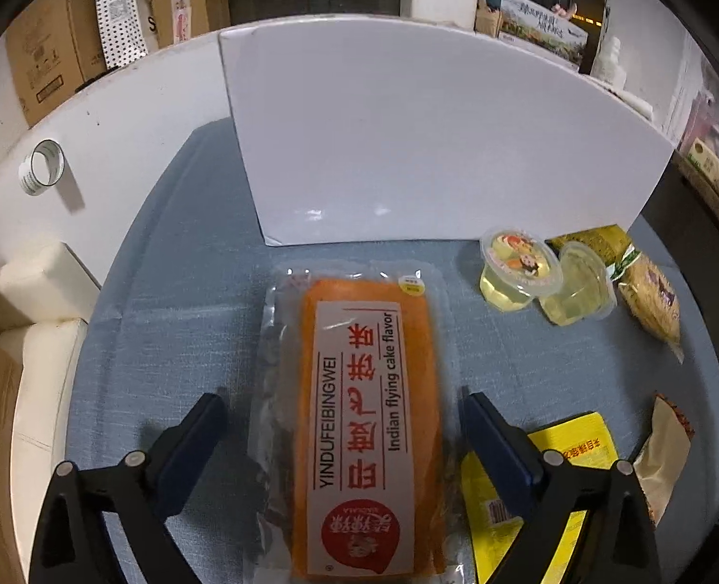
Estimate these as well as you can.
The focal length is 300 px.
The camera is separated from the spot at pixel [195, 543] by 2.8 in.
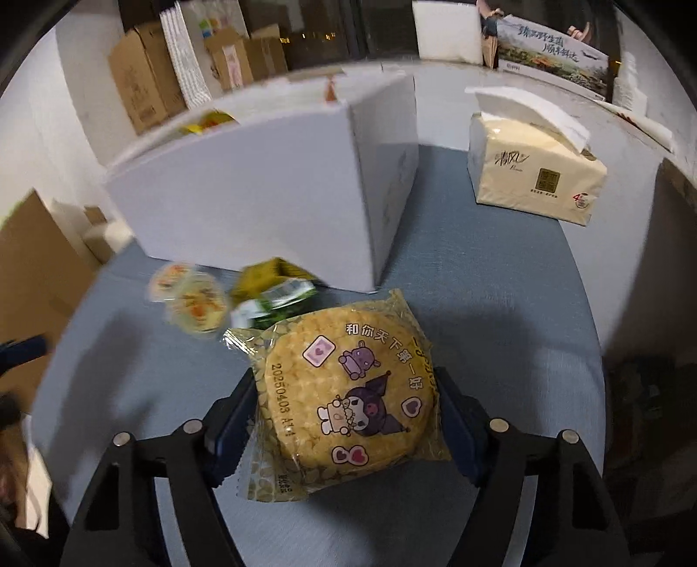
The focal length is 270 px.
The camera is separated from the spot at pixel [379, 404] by 3.7 in.
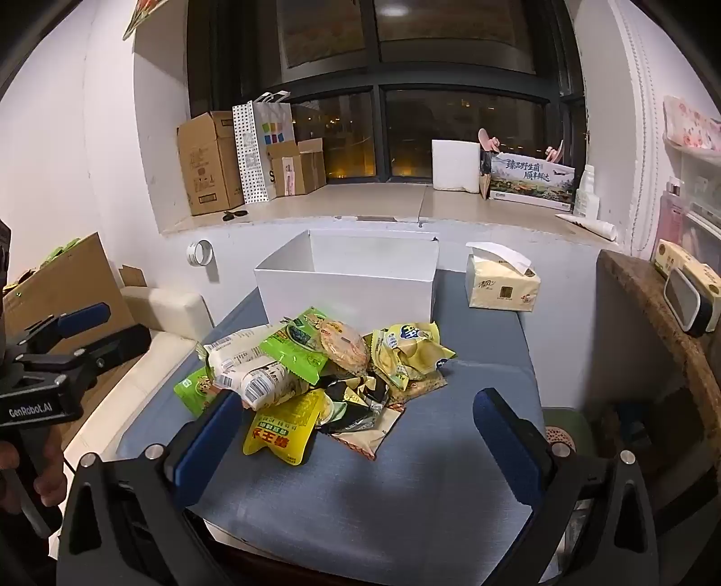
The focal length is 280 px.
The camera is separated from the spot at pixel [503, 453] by 3.0 in.
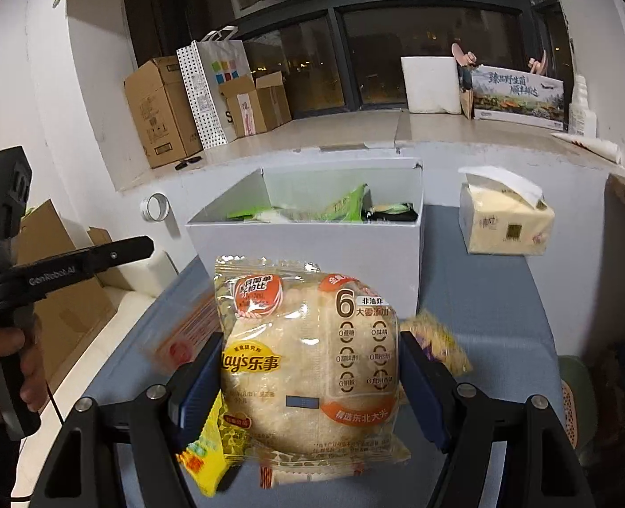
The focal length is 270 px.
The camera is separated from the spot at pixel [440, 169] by 17.2 in.
